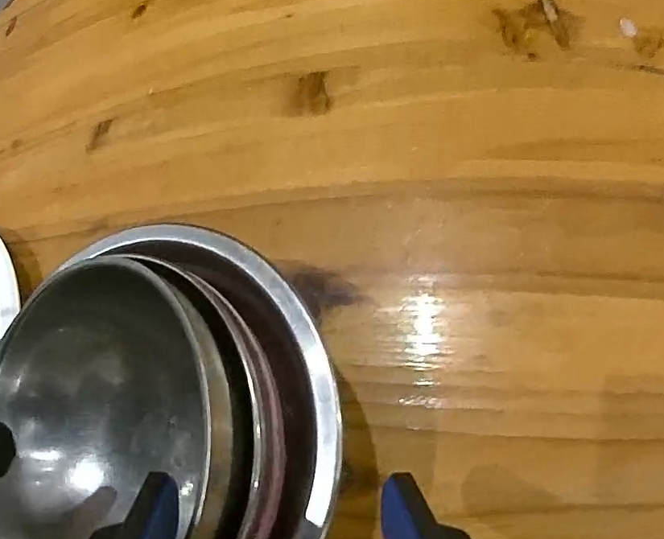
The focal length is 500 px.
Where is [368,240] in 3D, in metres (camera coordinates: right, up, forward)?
(0.015, 0.012, 0.202)

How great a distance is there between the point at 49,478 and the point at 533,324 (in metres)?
0.182

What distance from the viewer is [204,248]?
0.156 m

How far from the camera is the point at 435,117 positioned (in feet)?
0.717

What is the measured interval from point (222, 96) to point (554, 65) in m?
0.176

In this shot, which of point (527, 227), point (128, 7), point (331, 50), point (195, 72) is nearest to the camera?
point (527, 227)

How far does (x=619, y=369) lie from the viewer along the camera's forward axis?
0.158 meters

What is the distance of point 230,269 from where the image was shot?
0.151m

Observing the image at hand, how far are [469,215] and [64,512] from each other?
0.615 ft

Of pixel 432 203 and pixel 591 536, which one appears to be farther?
pixel 432 203

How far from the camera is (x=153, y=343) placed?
14.1cm

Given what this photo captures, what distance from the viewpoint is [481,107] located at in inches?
8.45

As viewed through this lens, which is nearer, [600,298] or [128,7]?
[600,298]

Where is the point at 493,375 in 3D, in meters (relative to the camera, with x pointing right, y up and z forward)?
(0.059, -0.036, 0.169)

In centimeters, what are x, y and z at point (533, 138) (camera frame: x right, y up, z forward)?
(9.0, 6.1, 20.2)

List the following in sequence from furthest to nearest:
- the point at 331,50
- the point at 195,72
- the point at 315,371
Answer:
the point at 195,72 → the point at 331,50 → the point at 315,371

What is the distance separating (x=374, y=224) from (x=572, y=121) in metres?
0.107

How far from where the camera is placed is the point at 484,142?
207 mm

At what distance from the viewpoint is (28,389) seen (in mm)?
145

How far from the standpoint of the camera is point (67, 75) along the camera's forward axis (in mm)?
326

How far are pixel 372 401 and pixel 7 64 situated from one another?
466 millimetres

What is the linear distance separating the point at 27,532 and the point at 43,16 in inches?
19.37

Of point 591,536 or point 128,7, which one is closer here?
point 591,536
